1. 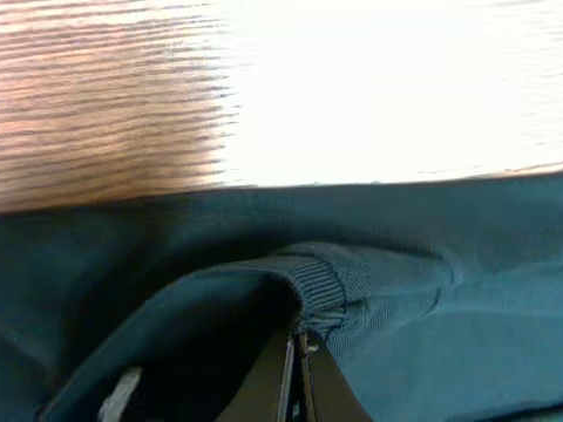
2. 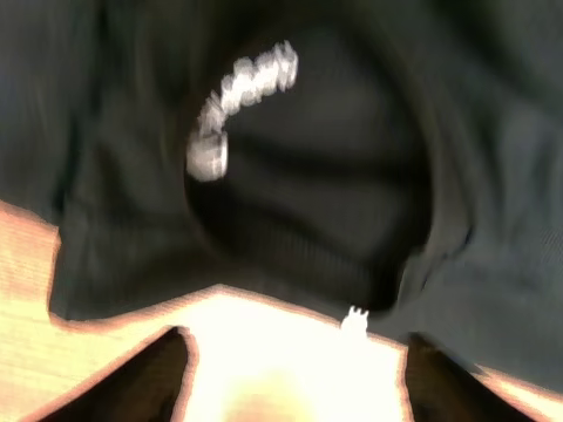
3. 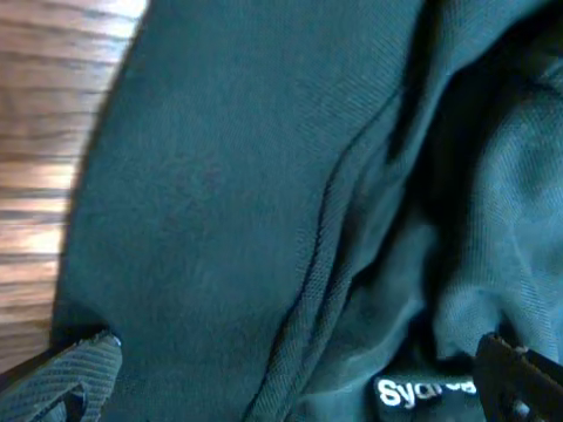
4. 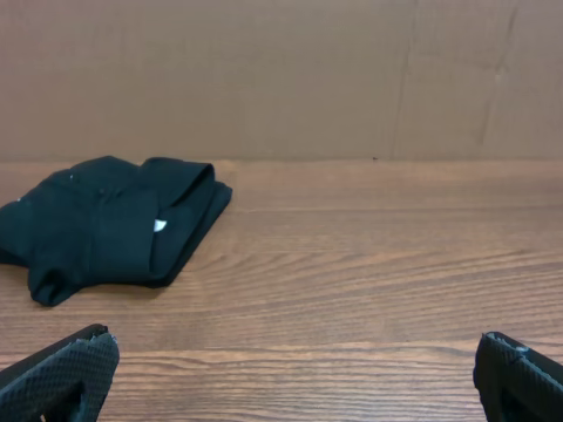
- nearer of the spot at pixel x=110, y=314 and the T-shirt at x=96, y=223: spot at pixel x=110, y=314
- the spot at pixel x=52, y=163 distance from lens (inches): 24.4
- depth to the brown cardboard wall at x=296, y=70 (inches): 22.1
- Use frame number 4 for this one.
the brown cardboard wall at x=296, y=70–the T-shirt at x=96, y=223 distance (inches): 13.7
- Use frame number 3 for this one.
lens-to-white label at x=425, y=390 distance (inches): 5.3
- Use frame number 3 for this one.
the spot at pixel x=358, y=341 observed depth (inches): 4.7
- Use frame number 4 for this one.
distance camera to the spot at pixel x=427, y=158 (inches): 24.7
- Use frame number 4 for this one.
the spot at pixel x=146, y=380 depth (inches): 10.8
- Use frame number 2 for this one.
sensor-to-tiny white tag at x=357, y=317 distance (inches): 7.1
